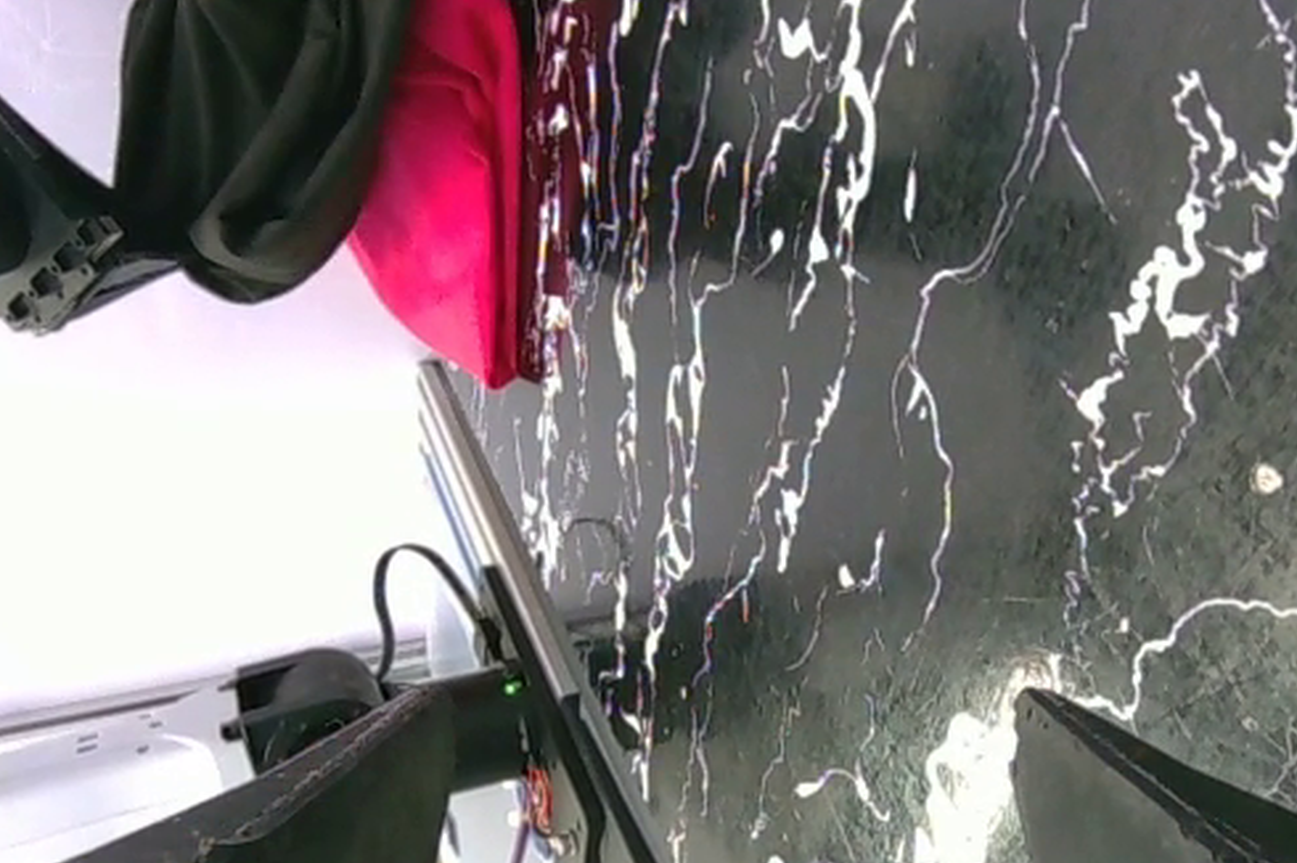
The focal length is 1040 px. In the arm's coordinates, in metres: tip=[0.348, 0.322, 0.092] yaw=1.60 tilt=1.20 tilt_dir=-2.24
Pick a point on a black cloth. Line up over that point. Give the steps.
Black cloth: pixel (266, 41)
Where the gripper would land: (1133, 628)
Error right in the picture ≈ -0.363 m
Error up in the picture ≈ 0.170 m
Picture right, in the arm's axes = (cos(yaw), sin(yaw)) = (cos(1.60), sin(1.60)) = (-0.029, 1.000)
Picture up, in the arm's axes = (-sin(yaw), cos(yaw)) = (-1.000, -0.029)
Move = error right × picture right + error up × picture up = -0.363 × (-0.029, 1.000) + 0.170 × (-1.000, -0.029) = (-0.159, -0.368) m
New position = tip + move = (0.348, 0.322) + (-0.159, -0.368) = (0.189, -0.046) m
Length of the move = √((-0.159)² + (-0.368)²) = 0.401 m
Lined up to begin with (within 0.02 m)? 0.401 ≥ 0.02, so no
